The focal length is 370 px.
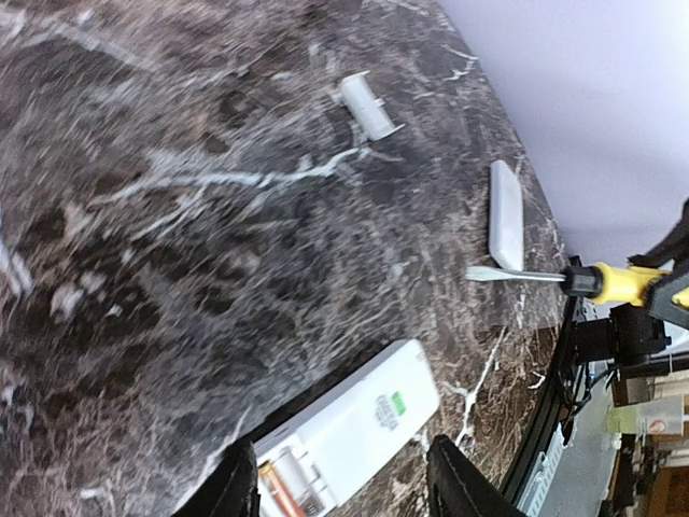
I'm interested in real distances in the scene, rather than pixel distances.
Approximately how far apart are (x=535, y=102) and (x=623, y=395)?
68.5 cm

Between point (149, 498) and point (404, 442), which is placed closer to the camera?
point (149, 498)

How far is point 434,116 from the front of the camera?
0.350m

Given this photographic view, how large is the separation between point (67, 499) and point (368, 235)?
0.227 metres

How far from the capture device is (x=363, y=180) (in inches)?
10.06

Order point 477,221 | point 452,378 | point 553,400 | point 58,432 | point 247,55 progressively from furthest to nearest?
point 553,400, point 477,221, point 452,378, point 247,55, point 58,432

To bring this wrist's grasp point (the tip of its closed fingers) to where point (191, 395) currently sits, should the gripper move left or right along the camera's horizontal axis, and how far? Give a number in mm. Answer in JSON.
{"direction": "left", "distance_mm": 68}

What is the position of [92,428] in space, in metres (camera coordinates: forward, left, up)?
(0.119, 0.101, -0.070)

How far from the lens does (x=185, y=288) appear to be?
0.530ft

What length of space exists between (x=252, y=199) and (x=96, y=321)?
4.03 inches

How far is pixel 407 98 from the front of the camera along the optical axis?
0.324 meters

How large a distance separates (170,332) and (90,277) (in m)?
0.043

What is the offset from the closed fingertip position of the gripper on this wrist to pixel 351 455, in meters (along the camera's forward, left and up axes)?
(0.084, -0.006, -0.049)

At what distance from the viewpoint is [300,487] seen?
0.518ft

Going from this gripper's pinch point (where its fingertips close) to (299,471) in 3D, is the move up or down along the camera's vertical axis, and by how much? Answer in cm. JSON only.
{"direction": "down", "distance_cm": 4.9}

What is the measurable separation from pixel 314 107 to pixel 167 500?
9.80 inches

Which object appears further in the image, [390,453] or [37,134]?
[390,453]

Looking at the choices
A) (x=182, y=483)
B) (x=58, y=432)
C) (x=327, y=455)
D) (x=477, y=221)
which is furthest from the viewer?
(x=477, y=221)

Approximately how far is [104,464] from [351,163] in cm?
23.0

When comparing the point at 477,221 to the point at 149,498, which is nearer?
the point at 149,498

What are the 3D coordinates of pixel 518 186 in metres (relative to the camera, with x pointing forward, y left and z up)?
(0.406, -0.222, 0.088)

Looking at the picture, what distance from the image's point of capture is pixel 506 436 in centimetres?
30.9

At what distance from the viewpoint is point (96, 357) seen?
128 mm

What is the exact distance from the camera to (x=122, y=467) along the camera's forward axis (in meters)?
0.122

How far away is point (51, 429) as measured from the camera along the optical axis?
0.353 ft

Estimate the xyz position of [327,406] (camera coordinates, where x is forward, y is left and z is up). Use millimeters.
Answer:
(175, 4, -73)

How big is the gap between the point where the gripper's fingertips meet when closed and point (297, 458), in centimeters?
8.2
